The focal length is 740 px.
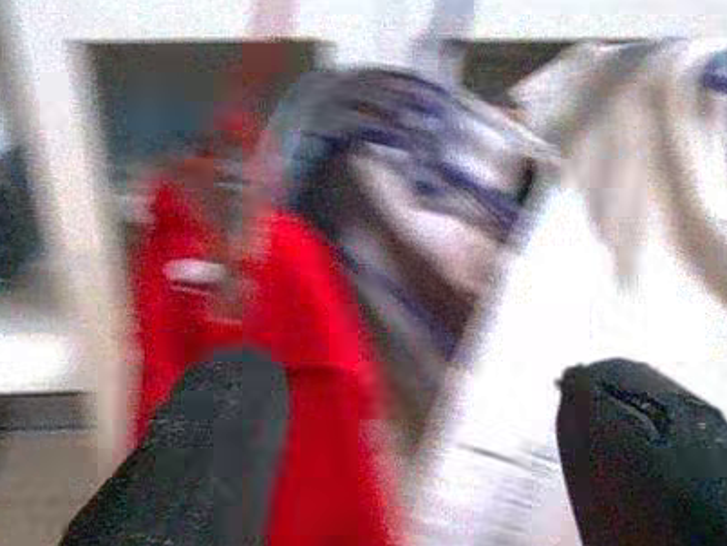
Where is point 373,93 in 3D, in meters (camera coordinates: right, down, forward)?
(0.004, -0.077, 0.324)

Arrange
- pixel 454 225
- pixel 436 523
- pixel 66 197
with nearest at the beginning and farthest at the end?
1. pixel 436 523
2. pixel 454 225
3. pixel 66 197

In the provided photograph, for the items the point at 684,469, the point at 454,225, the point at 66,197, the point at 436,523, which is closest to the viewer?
the point at 684,469

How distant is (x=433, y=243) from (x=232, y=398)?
0.746 feet

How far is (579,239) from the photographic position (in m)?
0.238

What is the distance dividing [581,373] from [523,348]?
138 millimetres

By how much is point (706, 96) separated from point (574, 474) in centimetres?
20.9

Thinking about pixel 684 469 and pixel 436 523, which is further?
pixel 436 523

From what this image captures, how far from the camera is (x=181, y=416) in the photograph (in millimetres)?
77

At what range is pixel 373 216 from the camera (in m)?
0.323

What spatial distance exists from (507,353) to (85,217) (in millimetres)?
660

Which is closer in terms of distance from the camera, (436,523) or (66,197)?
(436,523)

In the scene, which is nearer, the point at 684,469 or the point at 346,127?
the point at 684,469

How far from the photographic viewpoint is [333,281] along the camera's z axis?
0.246 m

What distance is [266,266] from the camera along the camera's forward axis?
0.258m

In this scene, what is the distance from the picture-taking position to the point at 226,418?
77mm

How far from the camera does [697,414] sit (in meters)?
0.077

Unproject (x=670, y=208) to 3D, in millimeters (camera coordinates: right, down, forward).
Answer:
(107, -22, 259)

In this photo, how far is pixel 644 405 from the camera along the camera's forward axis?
8.2 cm

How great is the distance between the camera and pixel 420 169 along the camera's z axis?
0.308 m

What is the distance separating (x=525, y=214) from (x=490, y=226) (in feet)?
0.053

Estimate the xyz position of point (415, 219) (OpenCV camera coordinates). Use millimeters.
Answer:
(21, -22, 310)

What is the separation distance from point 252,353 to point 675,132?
213mm
